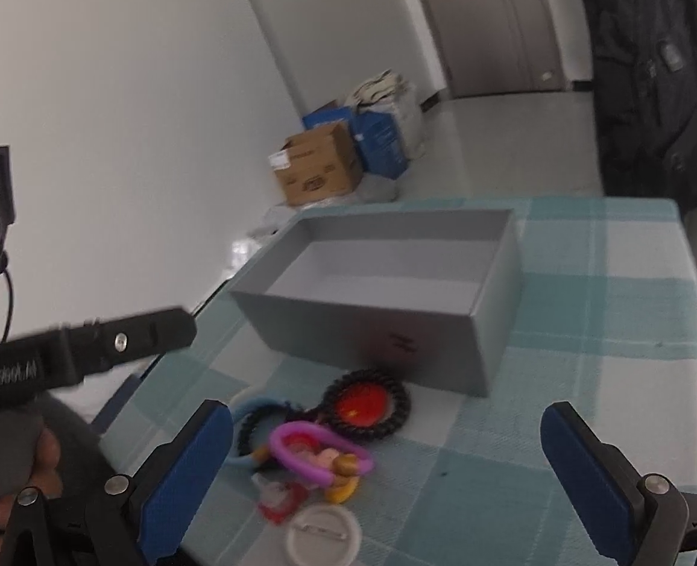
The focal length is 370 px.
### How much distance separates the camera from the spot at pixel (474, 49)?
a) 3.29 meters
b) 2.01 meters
b

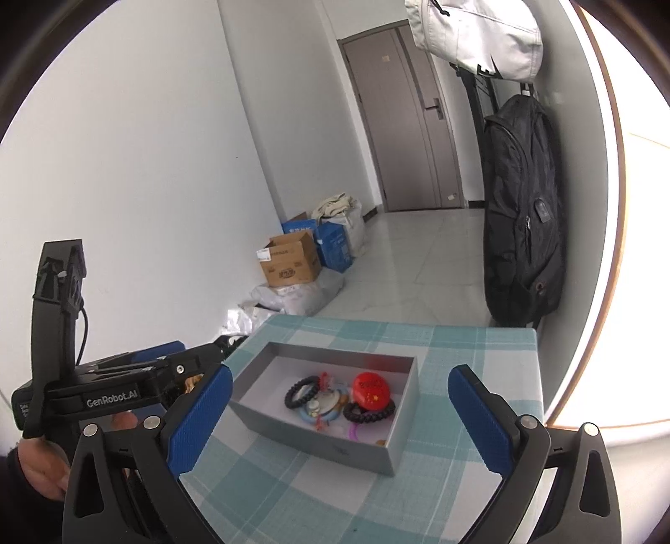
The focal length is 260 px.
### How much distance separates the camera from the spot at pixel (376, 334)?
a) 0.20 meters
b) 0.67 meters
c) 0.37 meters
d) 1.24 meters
c

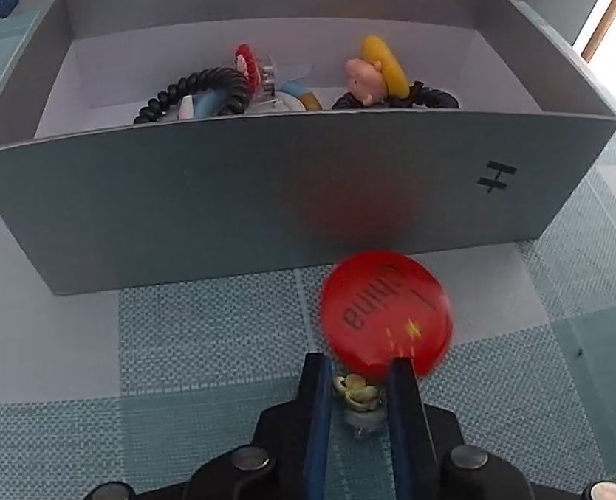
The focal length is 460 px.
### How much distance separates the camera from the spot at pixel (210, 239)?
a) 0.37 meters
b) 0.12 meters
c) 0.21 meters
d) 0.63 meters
b

